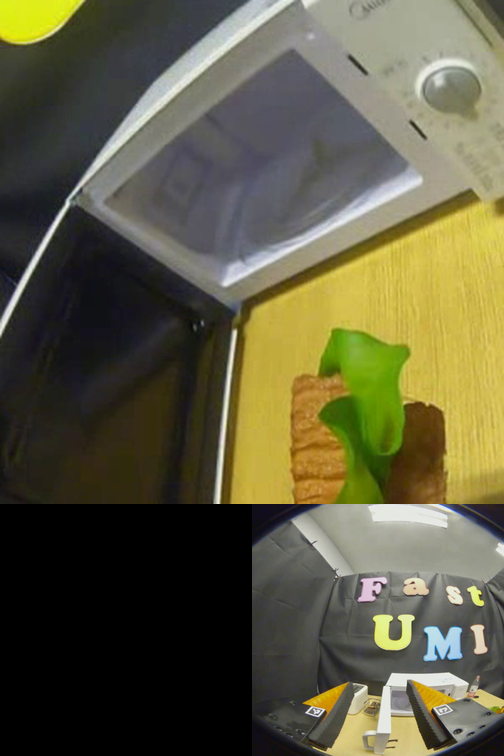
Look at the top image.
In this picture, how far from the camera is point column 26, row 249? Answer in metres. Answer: 1.057 metres
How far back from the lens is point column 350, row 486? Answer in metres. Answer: 0.103 metres
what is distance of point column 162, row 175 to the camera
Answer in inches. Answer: 19.3 inches
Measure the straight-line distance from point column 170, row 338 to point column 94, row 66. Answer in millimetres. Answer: 516 millimetres
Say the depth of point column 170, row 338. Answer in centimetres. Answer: 50.8 centimetres
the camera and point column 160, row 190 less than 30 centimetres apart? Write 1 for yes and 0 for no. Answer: 0
